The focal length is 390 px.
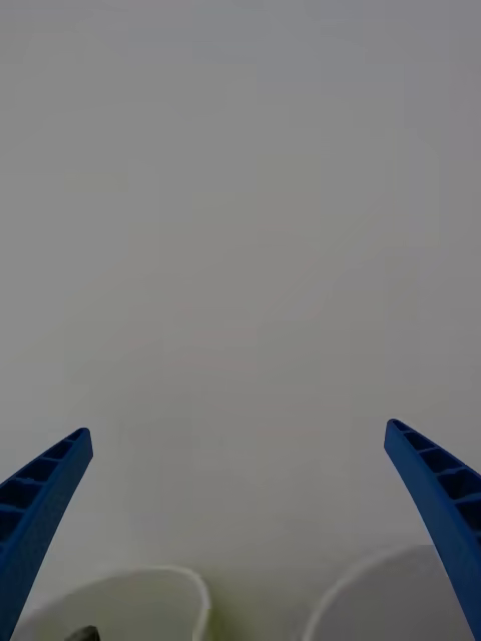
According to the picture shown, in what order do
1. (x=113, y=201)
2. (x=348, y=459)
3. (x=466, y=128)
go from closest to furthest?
(x=466, y=128) < (x=348, y=459) < (x=113, y=201)

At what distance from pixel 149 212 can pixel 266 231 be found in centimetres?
10.9

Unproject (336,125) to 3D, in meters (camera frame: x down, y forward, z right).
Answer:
(-0.155, 0.309, 0.077)

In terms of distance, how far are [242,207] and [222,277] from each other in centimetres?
6.2

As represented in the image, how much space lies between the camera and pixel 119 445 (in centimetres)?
39.0

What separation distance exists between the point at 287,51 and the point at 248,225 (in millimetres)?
143

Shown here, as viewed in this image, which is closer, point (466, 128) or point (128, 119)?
point (466, 128)

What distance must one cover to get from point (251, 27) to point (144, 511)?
0.45m

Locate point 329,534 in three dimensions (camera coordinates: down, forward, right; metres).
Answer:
(0.183, 0.334, 0.077)

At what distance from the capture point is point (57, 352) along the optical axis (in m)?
0.39

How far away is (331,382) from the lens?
0.32 m

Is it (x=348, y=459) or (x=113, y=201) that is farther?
(x=113, y=201)

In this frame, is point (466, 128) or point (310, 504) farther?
point (310, 504)

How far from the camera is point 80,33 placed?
14.39 inches

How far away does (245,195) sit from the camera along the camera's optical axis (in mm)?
332

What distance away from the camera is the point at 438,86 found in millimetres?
282

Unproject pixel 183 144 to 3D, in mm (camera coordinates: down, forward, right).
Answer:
(-155, 344, -48)

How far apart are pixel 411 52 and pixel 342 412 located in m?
0.28

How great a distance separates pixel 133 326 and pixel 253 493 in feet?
0.62

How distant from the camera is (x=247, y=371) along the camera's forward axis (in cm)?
34.4

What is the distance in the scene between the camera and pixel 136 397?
0.38m

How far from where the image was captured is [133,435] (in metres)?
0.38

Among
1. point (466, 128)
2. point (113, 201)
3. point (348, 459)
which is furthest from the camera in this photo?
point (113, 201)
